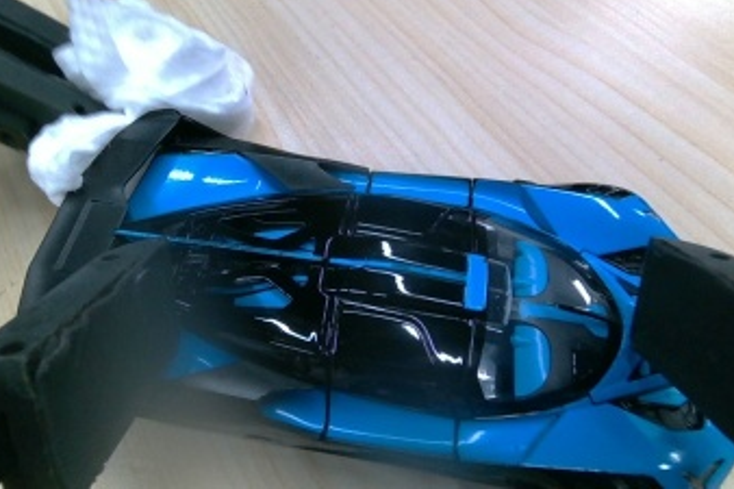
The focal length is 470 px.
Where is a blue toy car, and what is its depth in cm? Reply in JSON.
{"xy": [407, 305], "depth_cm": 8.8}
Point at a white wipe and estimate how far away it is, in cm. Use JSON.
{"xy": [144, 61], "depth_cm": 11.9}
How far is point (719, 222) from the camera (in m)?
0.13
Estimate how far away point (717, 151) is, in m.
0.14
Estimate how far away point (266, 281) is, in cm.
9.5
